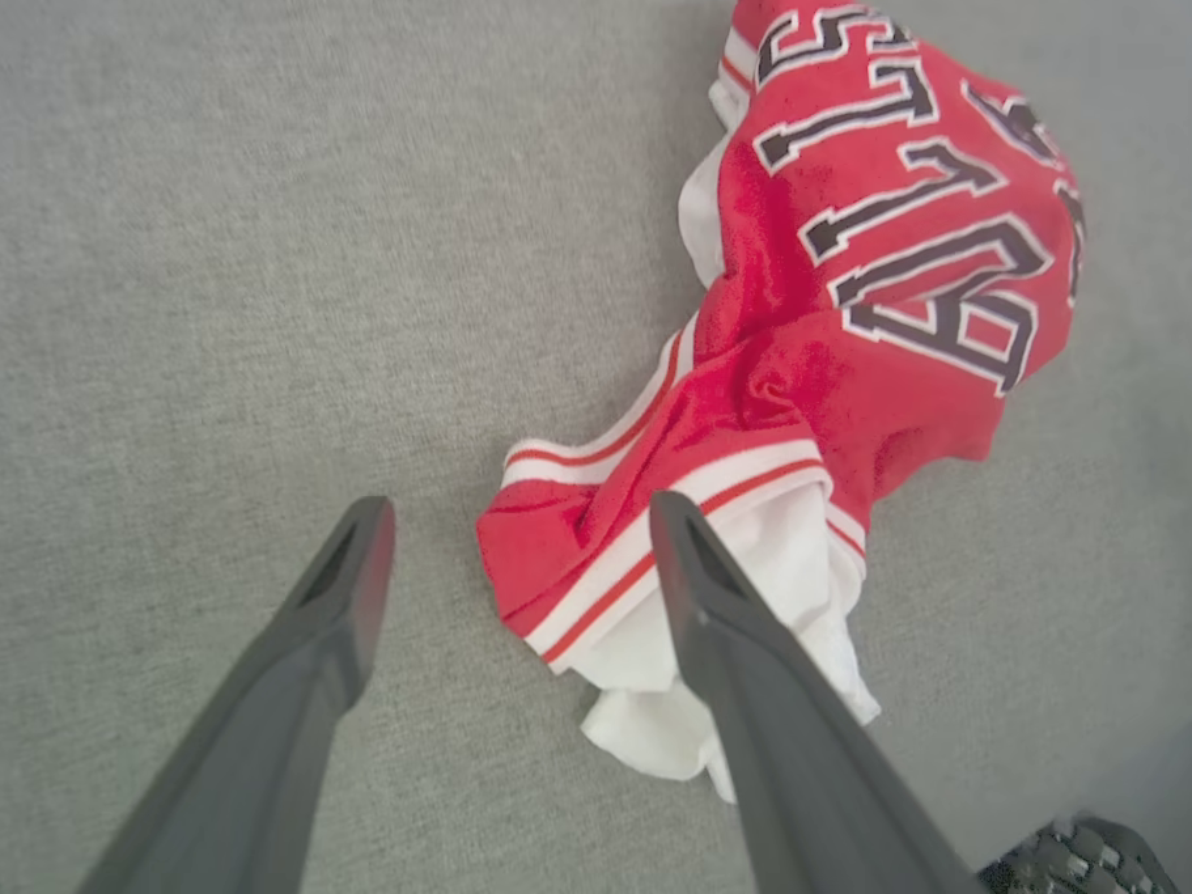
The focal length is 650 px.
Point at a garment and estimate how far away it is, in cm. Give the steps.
Position in the image: (876, 279)
Opposite edges: (617, 760), (947, 55)
Size in pixels = sqrt((947 - 617)^2 + (760 - 55)^2) = 778 px
Real size: about 25.1 cm
Distance = focal length * real size / size in pixels = 650 * 25.1 / 778 = 21.0 cm
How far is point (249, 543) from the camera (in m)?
0.175
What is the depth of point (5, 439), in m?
0.165
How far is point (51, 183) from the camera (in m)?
0.187
